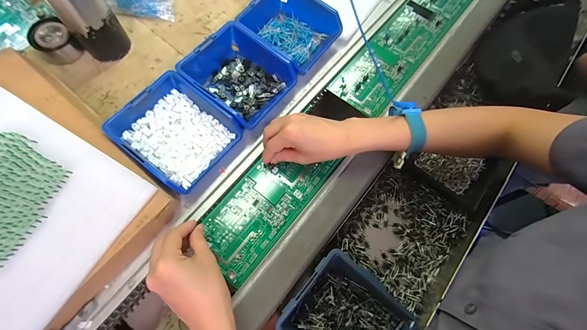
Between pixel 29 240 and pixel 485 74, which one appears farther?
pixel 485 74

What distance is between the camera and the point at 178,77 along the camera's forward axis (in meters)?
0.377

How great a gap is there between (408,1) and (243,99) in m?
0.368

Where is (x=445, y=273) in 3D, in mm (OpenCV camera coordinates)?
(218, 155, 403)

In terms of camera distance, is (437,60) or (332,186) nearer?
(332,186)

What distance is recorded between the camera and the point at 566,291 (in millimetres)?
208

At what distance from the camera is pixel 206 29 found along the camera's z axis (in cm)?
48.1

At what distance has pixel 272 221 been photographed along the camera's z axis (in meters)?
0.377

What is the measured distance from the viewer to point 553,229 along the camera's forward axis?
240mm

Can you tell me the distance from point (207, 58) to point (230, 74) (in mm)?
41

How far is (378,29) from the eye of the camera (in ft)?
1.629

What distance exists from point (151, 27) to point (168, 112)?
18.4cm

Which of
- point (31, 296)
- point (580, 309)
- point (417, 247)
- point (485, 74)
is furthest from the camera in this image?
point (485, 74)

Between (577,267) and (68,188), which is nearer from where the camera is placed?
(577,267)

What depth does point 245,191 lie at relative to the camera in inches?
15.43

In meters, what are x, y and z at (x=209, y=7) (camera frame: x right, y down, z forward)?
(-0.148, -0.278, 0.495)

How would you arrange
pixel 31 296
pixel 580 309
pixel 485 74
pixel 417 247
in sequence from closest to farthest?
pixel 580 309 < pixel 31 296 < pixel 417 247 < pixel 485 74

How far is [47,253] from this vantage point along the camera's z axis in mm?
300

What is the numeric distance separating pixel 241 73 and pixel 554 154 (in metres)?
0.405

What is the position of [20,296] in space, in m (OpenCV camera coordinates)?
(-0.275, 0.133, 0.283)

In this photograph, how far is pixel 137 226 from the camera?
1.069ft

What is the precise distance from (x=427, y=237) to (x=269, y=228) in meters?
0.237

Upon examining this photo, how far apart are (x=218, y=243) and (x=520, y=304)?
0.312 metres
